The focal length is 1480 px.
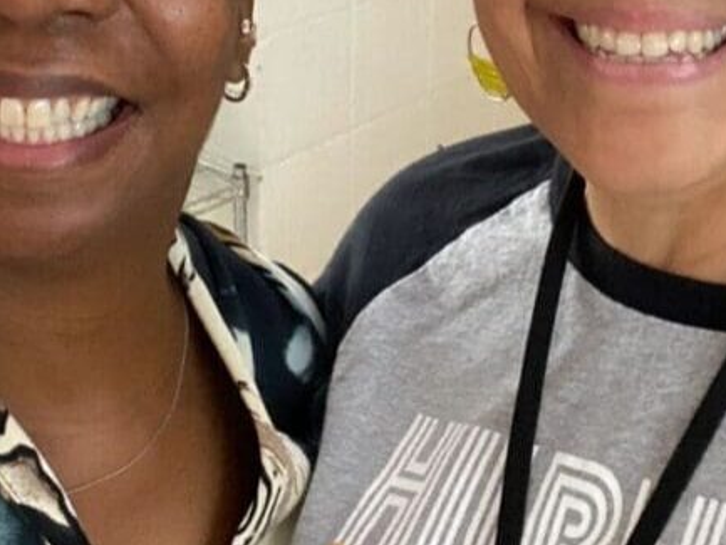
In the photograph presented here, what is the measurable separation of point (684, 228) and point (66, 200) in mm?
459

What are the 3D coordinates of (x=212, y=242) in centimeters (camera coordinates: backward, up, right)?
(-140, 3, -14)

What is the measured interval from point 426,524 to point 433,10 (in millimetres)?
1963

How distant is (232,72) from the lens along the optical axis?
1.18 meters

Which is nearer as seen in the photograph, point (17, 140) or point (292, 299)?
point (17, 140)

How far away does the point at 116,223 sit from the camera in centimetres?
112

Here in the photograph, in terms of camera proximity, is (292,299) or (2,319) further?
(292,299)

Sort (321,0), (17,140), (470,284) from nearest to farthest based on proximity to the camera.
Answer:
(17,140) → (470,284) → (321,0)

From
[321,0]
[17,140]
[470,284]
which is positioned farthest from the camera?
[321,0]

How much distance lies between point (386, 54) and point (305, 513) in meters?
1.76

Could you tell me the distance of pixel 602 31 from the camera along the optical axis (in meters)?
1.04

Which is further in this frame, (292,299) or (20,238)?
(292,299)

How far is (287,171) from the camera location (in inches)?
108

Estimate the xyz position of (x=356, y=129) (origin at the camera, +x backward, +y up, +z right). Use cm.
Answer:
(-287, 28, -1)

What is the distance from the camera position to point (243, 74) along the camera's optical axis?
1234mm

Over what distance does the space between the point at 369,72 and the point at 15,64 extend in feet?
6.10

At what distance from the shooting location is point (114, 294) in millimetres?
1193

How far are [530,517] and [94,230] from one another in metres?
0.38

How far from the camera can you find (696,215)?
1112 millimetres

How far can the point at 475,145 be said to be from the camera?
143 cm

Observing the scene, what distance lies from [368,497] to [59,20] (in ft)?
1.45

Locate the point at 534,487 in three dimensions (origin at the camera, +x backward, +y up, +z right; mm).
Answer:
(-1105, -159, 127)

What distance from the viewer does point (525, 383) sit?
113 centimetres
